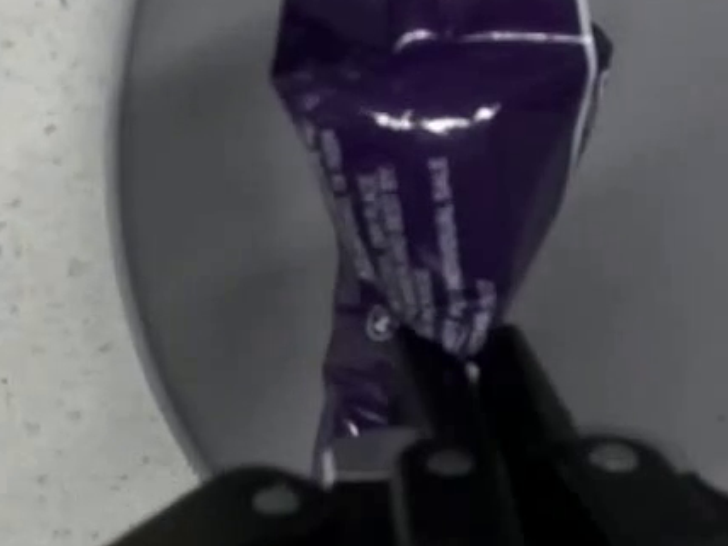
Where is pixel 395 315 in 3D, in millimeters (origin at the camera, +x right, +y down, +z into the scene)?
(4, 5, 156)

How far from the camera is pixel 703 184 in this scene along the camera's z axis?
0.779ft

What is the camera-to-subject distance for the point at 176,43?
212 mm

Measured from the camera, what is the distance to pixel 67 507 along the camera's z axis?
0.268 m

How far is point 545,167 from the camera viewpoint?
14.2 centimetres

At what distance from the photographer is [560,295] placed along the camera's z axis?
0.808 feet

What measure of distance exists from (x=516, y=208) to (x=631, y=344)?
0.116m

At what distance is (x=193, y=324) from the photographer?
237 millimetres

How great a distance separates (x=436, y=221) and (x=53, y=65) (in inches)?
4.23

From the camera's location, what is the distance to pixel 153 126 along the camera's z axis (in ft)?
0.713

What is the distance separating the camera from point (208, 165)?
0.225m

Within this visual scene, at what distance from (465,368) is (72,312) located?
0.117 m

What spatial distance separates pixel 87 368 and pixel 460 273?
12.6cm

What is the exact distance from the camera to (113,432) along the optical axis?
0.259m

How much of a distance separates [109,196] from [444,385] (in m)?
0.093

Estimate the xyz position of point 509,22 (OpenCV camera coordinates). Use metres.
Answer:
(0.015, -0.027, 0.136)

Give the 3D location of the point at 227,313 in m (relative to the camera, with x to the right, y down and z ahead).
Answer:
(-0.027, 0.008, 0.239)

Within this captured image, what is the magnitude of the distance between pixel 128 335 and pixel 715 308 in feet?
0.379
